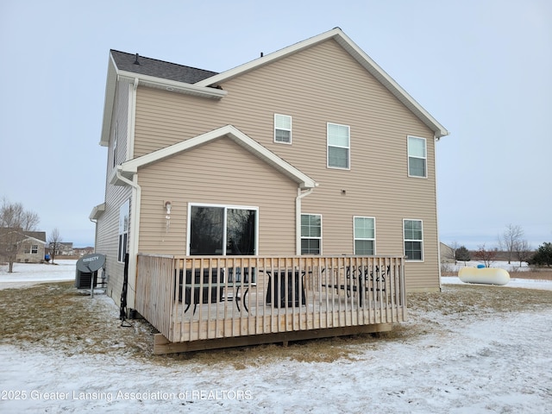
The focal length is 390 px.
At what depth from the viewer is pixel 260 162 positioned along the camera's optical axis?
29.0 feet

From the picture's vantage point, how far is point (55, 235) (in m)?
55.4

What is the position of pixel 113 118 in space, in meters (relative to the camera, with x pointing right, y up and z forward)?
(-5.62, 3.06, 13.42)

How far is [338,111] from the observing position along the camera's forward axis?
12648 mm

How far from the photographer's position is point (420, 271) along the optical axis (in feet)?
43.6

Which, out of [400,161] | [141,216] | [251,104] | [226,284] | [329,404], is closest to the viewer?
[329,404]

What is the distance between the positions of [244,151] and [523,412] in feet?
21.9

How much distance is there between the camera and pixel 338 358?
18.6ft

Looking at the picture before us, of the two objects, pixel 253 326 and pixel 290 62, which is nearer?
pixel 253 326

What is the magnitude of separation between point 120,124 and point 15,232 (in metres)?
28.8

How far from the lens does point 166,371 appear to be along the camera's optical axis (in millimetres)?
4926

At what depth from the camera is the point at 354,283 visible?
7.24 m

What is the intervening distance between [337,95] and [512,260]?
47.3 metres

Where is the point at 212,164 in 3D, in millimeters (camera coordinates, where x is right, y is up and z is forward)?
(-1372, 924, 8406)

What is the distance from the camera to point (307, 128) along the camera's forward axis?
476 inches

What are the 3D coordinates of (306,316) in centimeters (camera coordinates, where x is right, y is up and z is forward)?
(49, -175, 617)

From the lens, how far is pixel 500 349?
627 centimetres

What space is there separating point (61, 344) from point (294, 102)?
8950 mm

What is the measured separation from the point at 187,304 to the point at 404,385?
3233 millimetres

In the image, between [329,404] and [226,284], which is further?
[226,284]

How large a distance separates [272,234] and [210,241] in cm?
148

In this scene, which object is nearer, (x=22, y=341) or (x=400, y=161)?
(x=22, y=341)

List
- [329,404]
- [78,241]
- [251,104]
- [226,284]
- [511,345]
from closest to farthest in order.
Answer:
[329,404] < [226,284] < [511,345] < [251,104] < [78,241]
